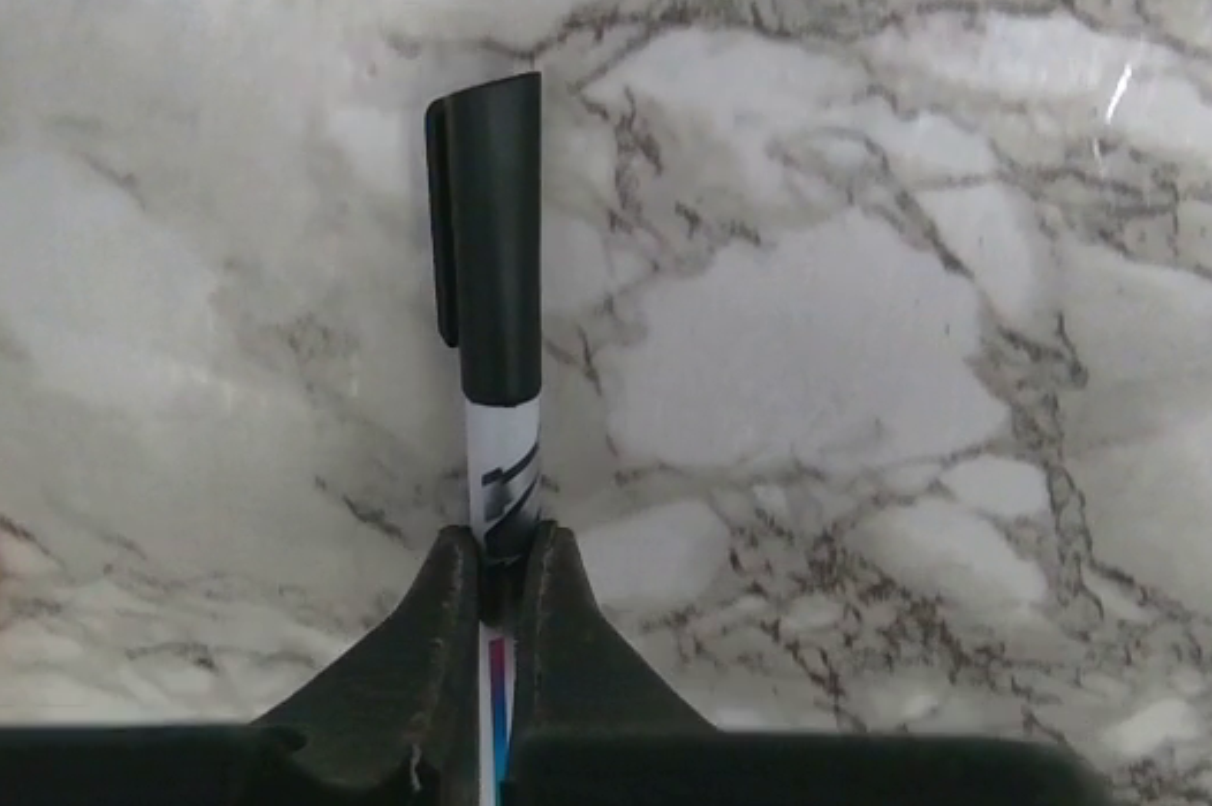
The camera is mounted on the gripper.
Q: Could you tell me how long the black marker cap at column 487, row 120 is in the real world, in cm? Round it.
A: roughly 4 cm
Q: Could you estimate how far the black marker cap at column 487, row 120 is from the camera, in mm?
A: roughly 116 mm
